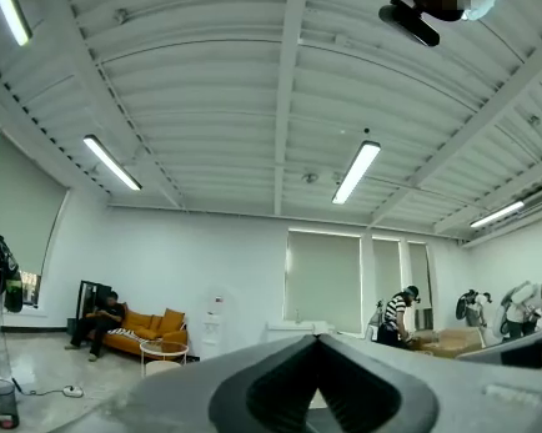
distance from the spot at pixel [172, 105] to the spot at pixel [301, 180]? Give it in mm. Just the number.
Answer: 1801
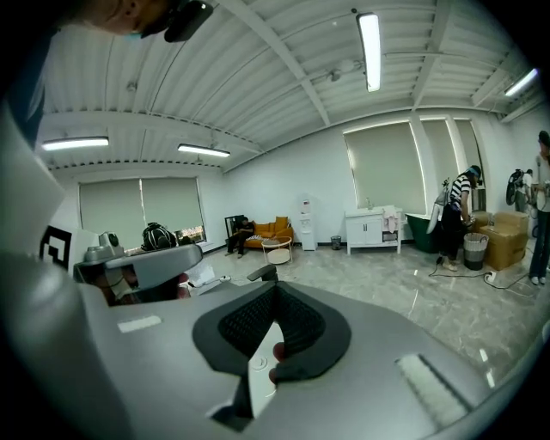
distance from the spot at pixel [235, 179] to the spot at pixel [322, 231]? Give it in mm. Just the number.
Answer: 3106
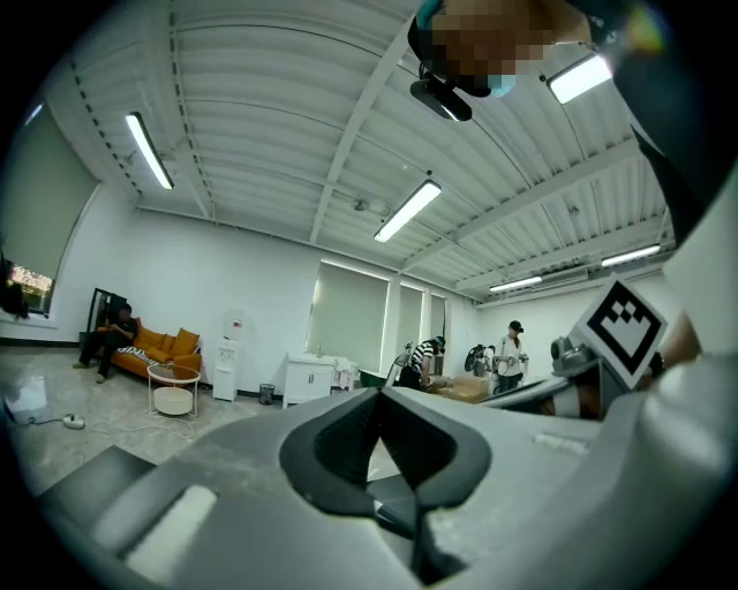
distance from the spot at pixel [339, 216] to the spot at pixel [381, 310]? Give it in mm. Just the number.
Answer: 1931
